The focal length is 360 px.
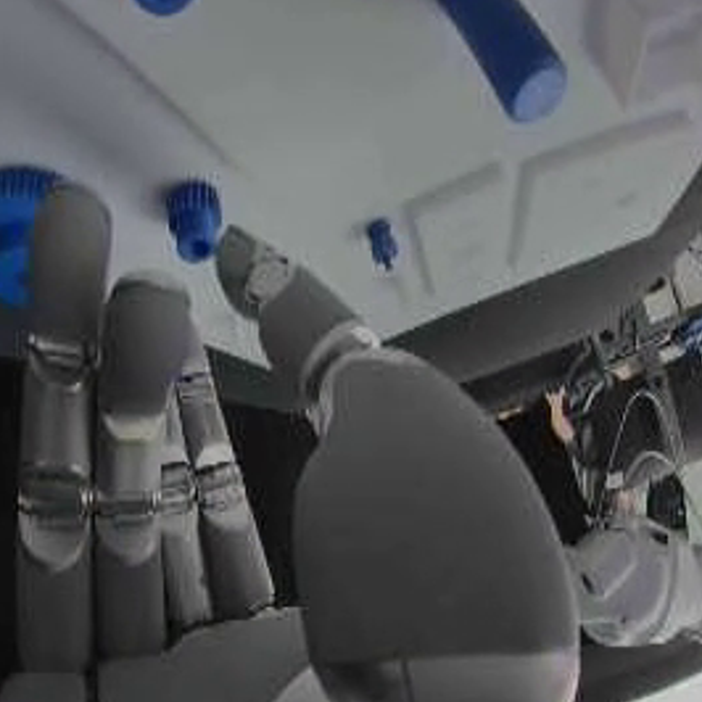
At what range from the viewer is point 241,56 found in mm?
88

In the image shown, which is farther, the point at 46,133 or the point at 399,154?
the point at 399,154

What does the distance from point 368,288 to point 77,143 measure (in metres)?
0.188

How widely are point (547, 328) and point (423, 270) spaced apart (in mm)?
368

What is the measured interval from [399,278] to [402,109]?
0.126 metres

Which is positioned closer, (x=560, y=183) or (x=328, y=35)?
(x=328, y=35)

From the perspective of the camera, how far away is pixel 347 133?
5.06 inches

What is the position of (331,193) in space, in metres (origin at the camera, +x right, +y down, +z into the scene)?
(-0.007, -0.057, 0.157)

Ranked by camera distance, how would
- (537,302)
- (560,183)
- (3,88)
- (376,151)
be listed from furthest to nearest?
(537,302), (560,183), (376,151), (3,88)

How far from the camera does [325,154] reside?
5.32 inches

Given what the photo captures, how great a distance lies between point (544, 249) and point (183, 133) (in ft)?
0.811

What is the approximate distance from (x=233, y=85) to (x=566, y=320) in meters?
0.536

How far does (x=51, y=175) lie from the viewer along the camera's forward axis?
0.298ft

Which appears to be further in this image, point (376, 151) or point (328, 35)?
point (376, 151)

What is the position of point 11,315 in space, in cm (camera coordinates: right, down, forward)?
(-18.7, -2.3, 14.0)

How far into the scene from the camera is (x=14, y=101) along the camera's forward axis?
0.216 feet

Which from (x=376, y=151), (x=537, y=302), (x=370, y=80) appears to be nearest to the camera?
(x=370, y=80)

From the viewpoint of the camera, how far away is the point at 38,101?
7.1cm

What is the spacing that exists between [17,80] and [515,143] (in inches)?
7.59

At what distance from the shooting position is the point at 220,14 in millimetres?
75

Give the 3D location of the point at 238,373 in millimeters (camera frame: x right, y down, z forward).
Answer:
(-106, 16, 329)

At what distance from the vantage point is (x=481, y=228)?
0.671 feet

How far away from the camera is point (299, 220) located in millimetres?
166
